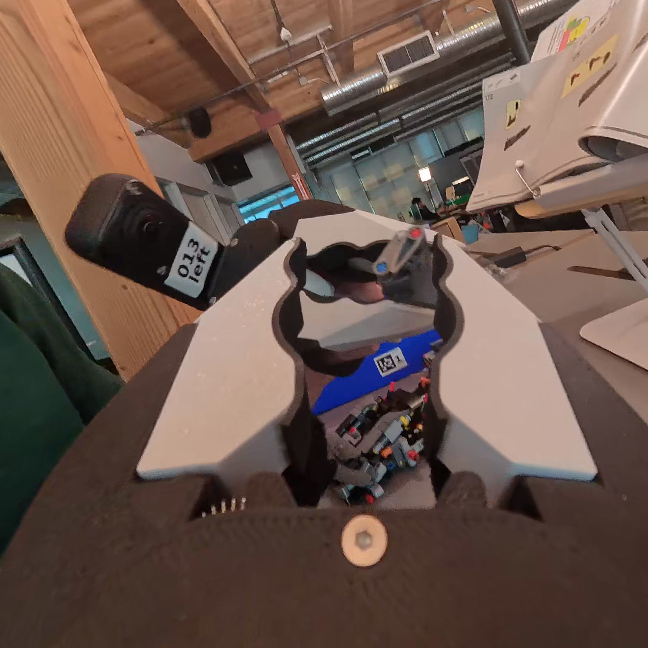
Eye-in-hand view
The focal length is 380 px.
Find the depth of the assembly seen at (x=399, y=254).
Along the camera's viewing axis, the assembly seen at (x=399, y=254) is 14.5 cm out.
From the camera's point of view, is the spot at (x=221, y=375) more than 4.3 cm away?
yes
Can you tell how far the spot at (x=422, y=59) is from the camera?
From the viewpoint of this photo, the spot at (x=422, y=59) is 411.5 cm away.
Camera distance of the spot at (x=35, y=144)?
The spot at (x=35, y=144) lies at roughly 75.6 cm from the camera.
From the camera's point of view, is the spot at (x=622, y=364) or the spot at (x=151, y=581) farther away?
Of the spot at (x=151, y=581) and the spot at (x=622, y=364), the camera is farther from the spot at (x=622, y=364).
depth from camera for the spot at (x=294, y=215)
Seen from the camera, the spot at (x=294, y=215) lies at a depth of 22.6 cm.
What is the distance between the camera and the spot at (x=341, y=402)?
The spot at (x=341, y=402) is at a depth of 56.8 cm.
